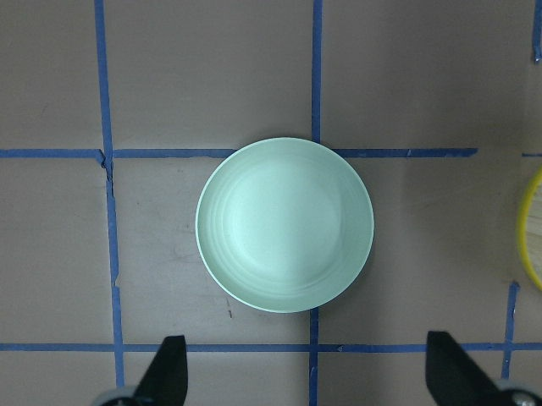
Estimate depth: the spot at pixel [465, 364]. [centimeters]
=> I'd estimate 12.2 cm.
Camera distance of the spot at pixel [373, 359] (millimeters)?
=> 489 mm, roughly.
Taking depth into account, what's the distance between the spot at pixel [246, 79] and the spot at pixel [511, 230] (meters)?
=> Roughly 0.358 m.
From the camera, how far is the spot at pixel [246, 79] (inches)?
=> Around 17.4 in.
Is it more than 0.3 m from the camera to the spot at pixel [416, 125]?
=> Yes
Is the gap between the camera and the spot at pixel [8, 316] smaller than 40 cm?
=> No
